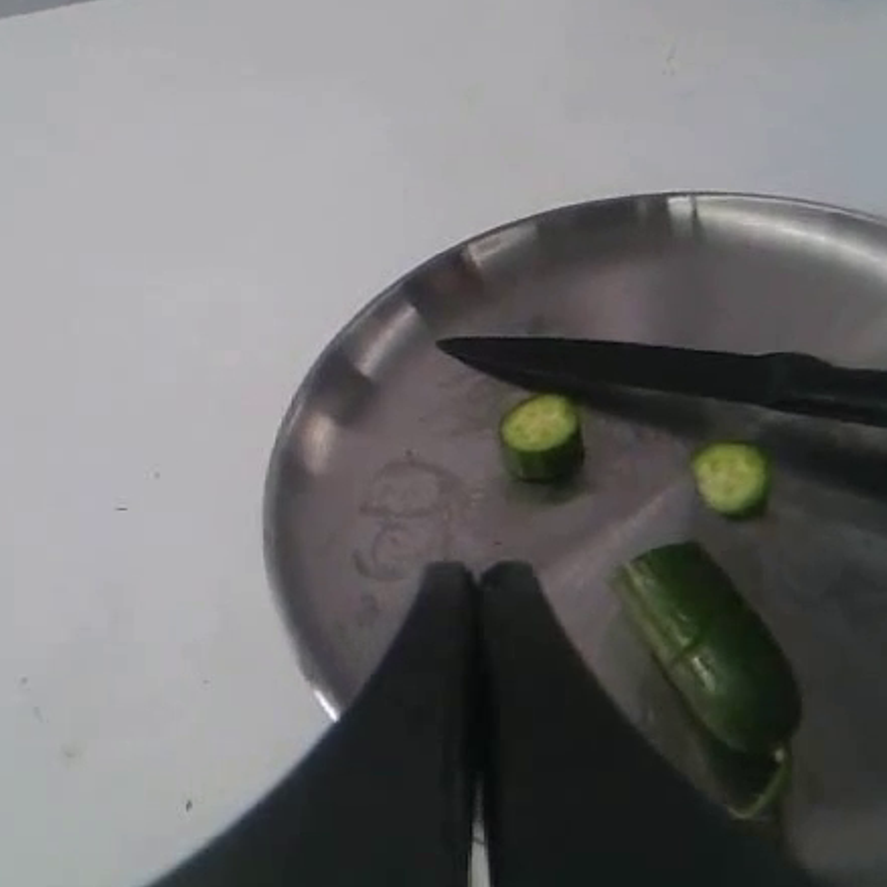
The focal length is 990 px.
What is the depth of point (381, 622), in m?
0.259
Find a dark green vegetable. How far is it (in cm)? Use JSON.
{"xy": [707, 638], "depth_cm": 23.4}
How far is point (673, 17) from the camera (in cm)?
55.3
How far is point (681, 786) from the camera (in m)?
0.073
